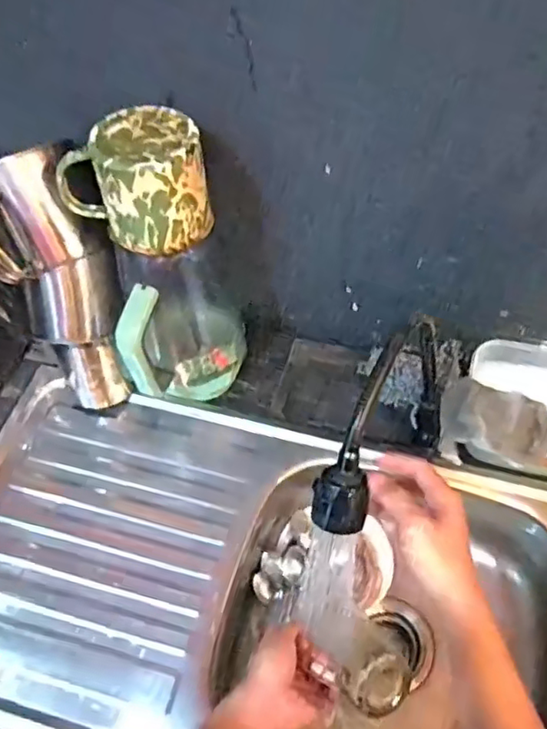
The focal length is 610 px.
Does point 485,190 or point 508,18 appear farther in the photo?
point 485,190

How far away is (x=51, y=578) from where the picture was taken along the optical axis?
26.59 inches

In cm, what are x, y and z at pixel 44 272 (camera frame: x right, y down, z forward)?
(-24.8, -10.0, 67.3)

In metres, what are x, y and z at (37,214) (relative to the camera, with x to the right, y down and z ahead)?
(-0.248, -0.157, 0.654)

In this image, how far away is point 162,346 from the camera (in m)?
0.744

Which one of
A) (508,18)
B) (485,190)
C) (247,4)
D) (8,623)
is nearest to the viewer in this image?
(508,18)

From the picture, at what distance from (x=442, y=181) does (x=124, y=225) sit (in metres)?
0.316

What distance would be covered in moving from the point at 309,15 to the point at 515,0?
6.65 inches

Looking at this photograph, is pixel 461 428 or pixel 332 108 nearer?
pixel 332 108

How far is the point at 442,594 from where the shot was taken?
0.460 meters

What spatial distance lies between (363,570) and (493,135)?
0.509 meters

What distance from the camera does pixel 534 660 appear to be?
68.5 centimetres

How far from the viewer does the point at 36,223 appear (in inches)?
25.78

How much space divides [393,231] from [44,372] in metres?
0.500

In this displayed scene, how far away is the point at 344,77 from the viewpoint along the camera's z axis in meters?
0.560

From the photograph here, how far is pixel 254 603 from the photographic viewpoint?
2.398 feet

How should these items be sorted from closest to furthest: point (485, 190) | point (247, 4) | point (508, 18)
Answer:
point (508, 18), point (247, 4), point (485, 190)

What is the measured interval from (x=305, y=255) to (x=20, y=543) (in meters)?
0.472

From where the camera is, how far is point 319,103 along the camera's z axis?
1.923ft

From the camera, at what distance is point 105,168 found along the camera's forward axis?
0.540 metres

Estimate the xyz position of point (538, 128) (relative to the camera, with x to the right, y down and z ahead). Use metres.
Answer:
(0.230, -0.205, 0.521)

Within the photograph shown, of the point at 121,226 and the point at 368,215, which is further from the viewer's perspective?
the point at 368,215

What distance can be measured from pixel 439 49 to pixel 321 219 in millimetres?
226
